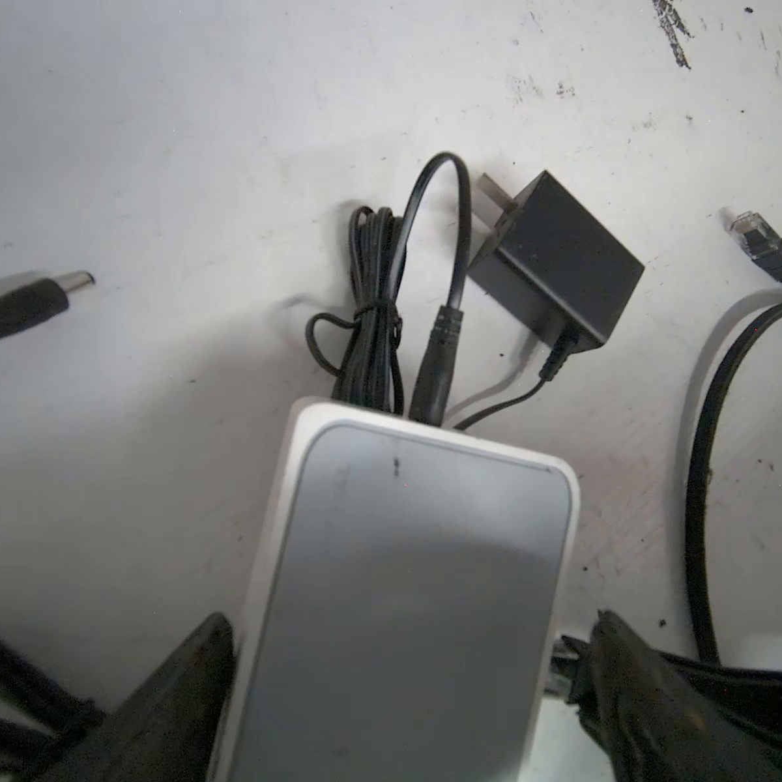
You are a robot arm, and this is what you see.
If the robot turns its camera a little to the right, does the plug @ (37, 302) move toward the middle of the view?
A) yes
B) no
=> B)
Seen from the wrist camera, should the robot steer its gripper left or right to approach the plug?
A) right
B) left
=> B)
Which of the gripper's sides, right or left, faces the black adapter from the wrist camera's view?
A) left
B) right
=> B)
